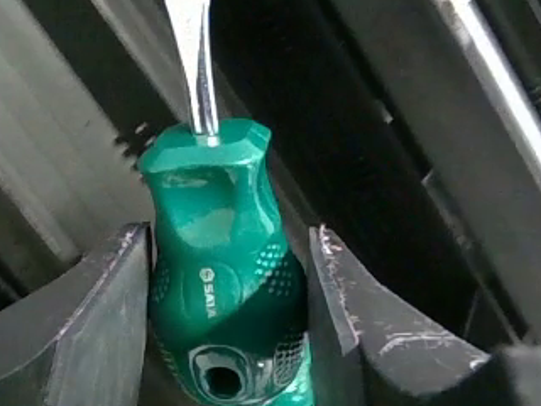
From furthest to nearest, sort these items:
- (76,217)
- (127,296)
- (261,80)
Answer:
(261,80)
(76,217)
(127,296)

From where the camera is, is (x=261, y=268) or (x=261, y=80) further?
(x=261, y=80)

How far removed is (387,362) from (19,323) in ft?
0.160

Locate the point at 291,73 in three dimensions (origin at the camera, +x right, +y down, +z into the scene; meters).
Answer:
(0.007, -0.044, 0.223)

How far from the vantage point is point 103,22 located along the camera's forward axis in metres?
0.178

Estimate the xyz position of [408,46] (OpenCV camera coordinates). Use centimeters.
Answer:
(3.8, -4.3, 18.2)

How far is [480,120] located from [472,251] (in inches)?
1.87

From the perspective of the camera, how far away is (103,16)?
17.7 centimetres

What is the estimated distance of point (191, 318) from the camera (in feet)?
0.438

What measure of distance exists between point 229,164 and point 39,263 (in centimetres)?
5.9

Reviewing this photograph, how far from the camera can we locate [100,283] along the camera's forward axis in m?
0.105

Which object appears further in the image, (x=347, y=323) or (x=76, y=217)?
(x=76, y=217)

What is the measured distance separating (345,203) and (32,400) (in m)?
0.189

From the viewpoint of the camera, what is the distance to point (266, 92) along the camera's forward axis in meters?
0.232

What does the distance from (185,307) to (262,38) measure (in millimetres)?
116

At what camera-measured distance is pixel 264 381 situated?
0.456 feet

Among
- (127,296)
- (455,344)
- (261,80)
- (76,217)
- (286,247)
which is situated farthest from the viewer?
(261,80)

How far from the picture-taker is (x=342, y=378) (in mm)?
79

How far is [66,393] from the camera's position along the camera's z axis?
79 mm

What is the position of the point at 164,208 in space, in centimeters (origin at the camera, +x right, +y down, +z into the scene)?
(-2.1, 0.1, 13.1)

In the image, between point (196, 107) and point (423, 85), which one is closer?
point (196, 107)

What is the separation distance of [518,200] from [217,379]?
107 mm

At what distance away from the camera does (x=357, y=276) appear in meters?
0.110
